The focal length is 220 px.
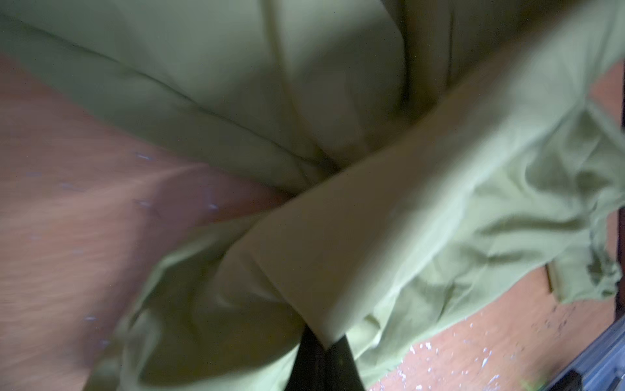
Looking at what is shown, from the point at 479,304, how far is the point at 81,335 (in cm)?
32.2

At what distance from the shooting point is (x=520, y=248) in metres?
0.215

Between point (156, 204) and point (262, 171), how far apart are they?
78 mm

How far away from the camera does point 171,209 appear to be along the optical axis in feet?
0.530

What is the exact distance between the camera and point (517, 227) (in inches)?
8.34

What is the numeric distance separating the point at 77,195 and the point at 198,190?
0.070 meters

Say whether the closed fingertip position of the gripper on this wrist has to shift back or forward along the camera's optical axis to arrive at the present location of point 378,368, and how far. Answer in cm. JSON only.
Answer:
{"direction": "back", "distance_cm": 2.2}

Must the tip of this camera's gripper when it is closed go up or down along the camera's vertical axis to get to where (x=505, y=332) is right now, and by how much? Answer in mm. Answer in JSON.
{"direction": "down", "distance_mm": 133}

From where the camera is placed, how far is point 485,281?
21.0cm

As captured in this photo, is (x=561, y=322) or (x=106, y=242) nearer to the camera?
(x=106, y=242)

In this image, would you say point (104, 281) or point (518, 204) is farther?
point (518, 204)

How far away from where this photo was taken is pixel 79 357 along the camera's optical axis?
0.152 m

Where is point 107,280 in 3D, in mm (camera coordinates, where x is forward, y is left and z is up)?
(153, 150, -52)

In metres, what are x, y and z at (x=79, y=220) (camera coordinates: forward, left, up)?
(0.145, 0.160, -0.013)

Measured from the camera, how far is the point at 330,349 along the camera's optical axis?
74 mm

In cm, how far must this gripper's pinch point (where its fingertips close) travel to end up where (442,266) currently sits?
16.0

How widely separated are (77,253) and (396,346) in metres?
0.253

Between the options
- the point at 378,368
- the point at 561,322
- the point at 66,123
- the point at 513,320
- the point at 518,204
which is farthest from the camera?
the point at 561,322

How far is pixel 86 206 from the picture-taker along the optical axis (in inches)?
5.72

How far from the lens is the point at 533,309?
0.342 meters

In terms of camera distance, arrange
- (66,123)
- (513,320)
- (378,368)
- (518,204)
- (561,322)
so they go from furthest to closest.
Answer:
(561,322) > (513,320) > (518,204) > (66,123) > (378,368)

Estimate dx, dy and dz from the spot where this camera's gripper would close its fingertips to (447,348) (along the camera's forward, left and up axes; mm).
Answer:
(188, -162, -128)

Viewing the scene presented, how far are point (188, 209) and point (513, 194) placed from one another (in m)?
0.284

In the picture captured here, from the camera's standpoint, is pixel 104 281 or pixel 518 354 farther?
pixel 518 354

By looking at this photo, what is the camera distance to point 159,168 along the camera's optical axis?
0.156 meters

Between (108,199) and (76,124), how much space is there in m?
0.046

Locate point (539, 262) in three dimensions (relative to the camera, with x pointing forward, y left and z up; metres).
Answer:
(0.220, -0.218, -0.059)
